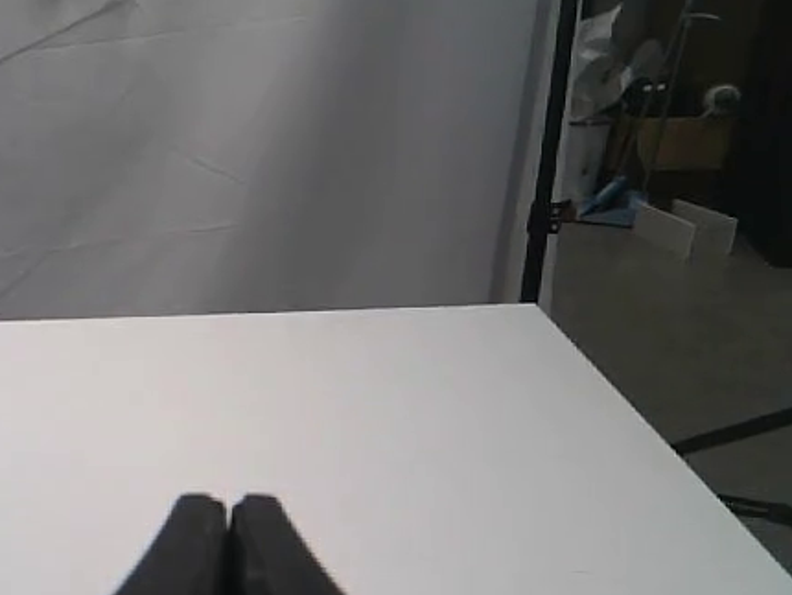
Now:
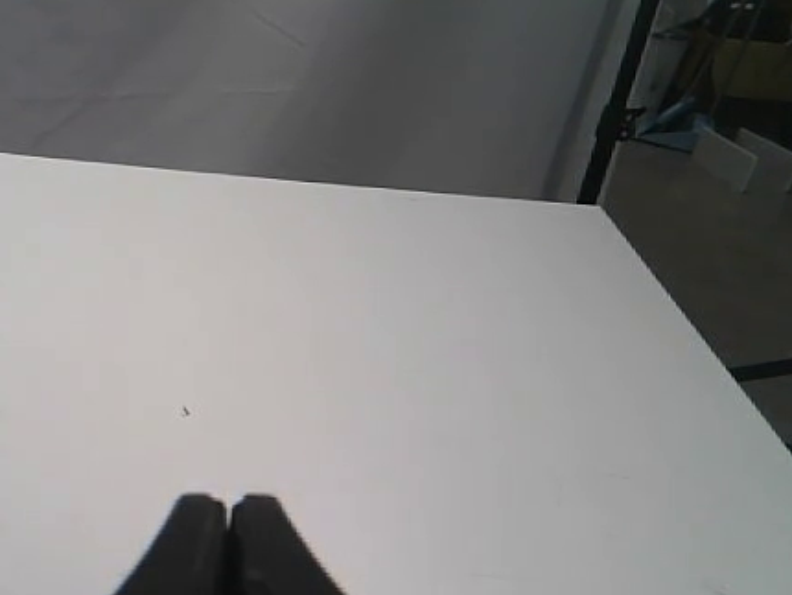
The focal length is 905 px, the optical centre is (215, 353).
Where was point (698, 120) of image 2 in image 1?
[633, 196]
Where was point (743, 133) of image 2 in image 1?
[678, 204]
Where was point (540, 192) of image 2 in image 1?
[486, 294]
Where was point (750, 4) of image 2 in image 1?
[661, 85]
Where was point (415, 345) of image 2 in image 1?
[371, 466]
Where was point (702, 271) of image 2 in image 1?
[662, 340]
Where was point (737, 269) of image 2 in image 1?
[695, 334]
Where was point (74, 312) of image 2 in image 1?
[36, 475]
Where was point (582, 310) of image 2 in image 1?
[528, 410]
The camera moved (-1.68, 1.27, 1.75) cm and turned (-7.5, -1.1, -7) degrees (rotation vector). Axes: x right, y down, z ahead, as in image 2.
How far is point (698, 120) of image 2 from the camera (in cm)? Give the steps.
In image 1: (633, 196)
Lens distortion: small
Without the rotation = (633, 196) rotated by (7.5, 1.1, 7) degrees = (691, 125)
Shift in x = 691 - 698 = -7 px, too small to triangulate
Depth by eye ≈ 363.3 cm
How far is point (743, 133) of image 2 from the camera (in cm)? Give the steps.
In image 1: (678, 204)
Lens distortion: small
Without the rotation = (678, 204) rotated by (7.5, 1.1, 7) degrees = (736, 139)
Shift in x = 736 - 743 = -7 px, too small to triangulate
Depth by eye ≈ 345.8 cm
